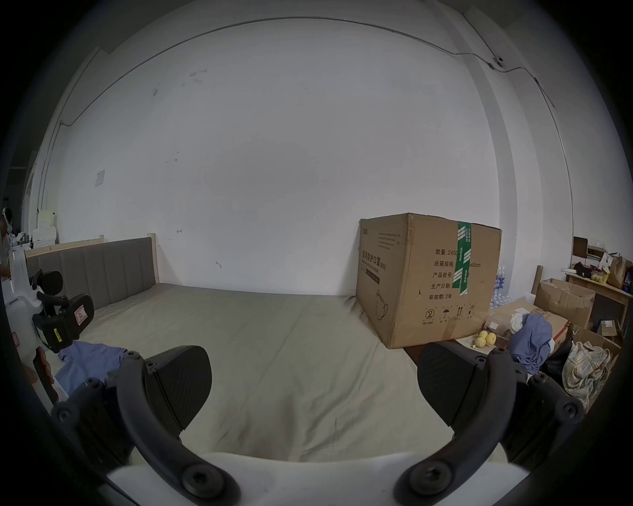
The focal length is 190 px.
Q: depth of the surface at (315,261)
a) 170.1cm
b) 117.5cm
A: b) 117.5cm
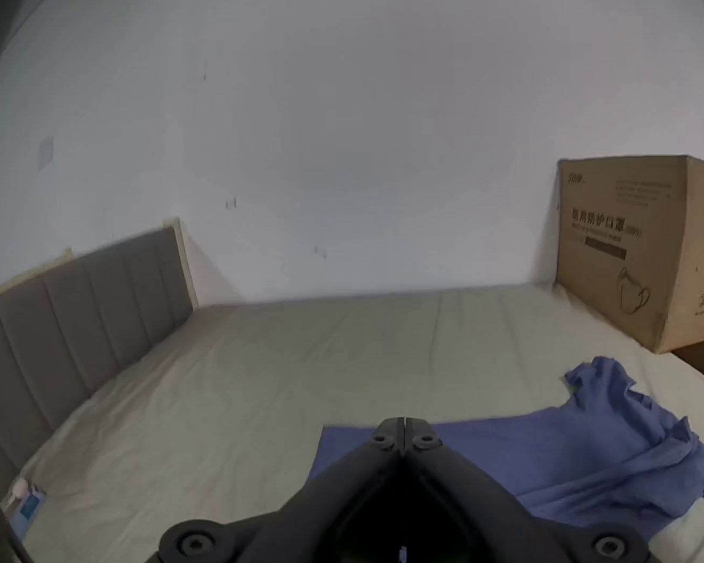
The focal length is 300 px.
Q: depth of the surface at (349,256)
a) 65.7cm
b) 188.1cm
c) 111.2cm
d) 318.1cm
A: c) 111.2cm
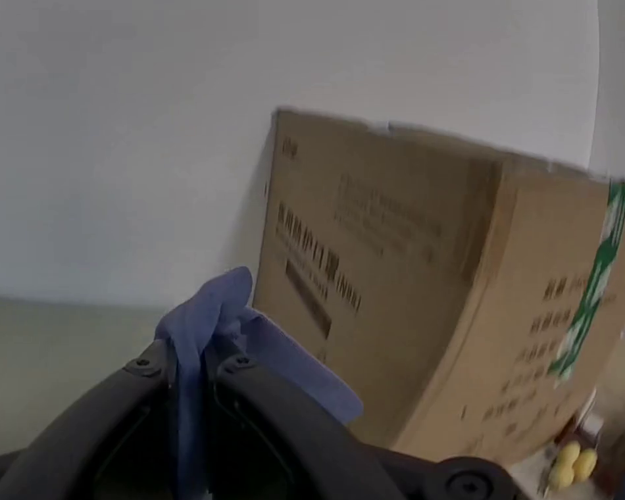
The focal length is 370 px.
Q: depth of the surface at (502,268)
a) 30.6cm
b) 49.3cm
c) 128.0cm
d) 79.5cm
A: a) 30.6cm
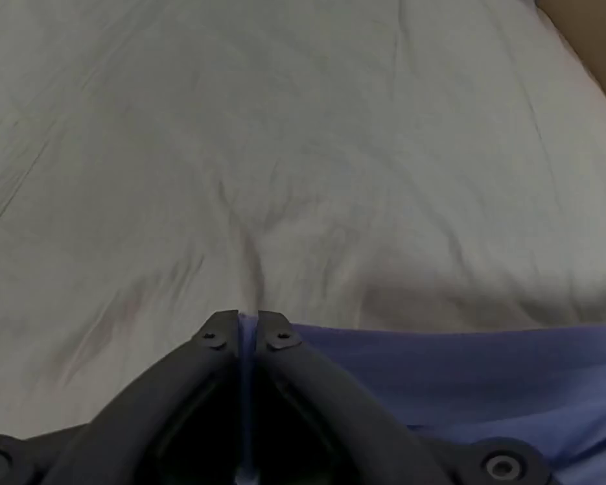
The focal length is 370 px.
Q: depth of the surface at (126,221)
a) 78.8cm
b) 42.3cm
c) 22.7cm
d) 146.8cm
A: c) 22.7cm
